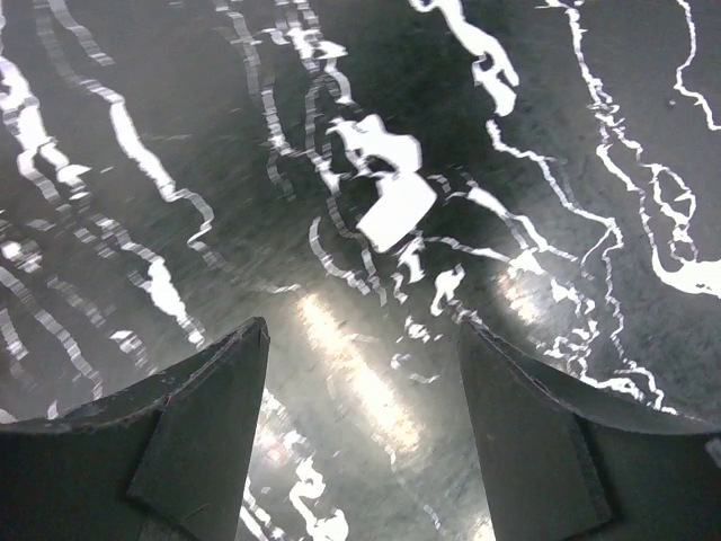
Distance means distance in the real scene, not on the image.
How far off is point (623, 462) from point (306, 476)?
0.207 metres

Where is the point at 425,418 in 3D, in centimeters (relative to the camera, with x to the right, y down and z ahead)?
(2.9, 6.9, 21.3)

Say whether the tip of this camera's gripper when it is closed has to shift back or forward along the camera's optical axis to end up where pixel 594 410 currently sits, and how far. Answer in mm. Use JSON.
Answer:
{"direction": "back", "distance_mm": 74}

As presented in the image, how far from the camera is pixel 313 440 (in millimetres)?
226

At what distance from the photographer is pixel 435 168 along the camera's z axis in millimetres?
183

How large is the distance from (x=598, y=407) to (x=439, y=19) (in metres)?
0.152

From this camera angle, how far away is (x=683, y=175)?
0.169 m

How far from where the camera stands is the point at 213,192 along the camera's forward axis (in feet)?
0.657

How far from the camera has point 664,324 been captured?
7.27 inches

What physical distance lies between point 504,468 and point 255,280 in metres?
0.142

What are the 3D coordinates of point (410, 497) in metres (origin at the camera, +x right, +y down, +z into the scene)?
(0.024, 0.115, 0.227)

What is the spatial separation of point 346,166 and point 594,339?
0.430 feet

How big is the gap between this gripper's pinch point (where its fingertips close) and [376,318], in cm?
5.5

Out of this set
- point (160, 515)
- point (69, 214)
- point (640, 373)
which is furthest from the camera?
point (69, 214)

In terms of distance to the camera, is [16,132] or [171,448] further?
[16,132]

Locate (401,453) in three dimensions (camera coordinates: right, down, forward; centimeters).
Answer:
(1.8, 8.9, 22.1)

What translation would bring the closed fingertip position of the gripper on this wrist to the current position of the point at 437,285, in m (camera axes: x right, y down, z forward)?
(0.034, -0.015, 0.046)

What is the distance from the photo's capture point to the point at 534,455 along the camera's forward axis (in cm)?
8.4

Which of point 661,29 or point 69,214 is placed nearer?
point 661,29

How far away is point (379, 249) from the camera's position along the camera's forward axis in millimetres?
195

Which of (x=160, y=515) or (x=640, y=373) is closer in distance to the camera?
(x=160, y=515)

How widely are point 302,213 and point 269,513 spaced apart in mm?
169

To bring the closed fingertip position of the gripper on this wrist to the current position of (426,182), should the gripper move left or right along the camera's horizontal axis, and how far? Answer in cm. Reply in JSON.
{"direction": "right", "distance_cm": 2.7}

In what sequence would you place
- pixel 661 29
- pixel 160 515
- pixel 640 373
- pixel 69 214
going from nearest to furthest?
pixel 160 515 < pixel 661 29 < pixel 640 373 < pixel 69 214

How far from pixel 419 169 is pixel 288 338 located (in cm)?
10.0

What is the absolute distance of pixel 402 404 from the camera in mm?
213

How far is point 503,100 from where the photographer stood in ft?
0.565
